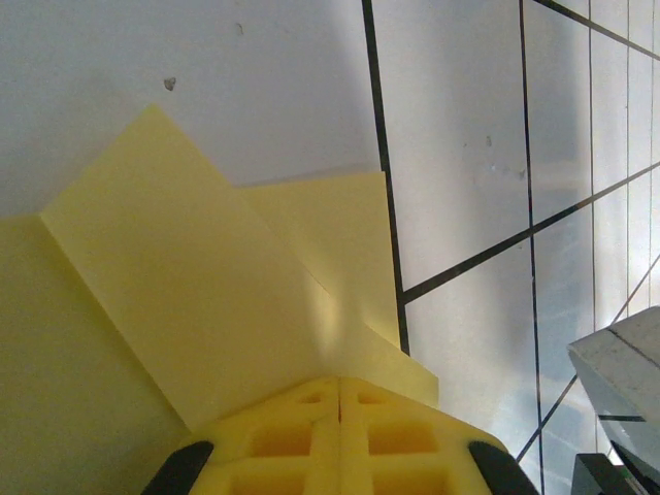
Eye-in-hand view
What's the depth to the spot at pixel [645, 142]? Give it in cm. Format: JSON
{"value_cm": 35.7}
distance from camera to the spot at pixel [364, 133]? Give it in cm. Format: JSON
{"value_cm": 10.3}
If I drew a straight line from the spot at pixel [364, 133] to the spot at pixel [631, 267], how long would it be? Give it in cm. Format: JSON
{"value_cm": 34.4}
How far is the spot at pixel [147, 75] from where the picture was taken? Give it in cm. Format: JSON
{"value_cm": 6.7}
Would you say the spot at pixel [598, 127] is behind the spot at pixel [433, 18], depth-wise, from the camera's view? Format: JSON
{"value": true}
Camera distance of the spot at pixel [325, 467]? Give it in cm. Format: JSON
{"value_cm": 5.8}
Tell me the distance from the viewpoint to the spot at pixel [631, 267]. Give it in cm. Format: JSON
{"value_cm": 34.0}
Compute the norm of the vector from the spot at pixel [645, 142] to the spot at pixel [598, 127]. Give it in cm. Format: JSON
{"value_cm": 15.3}
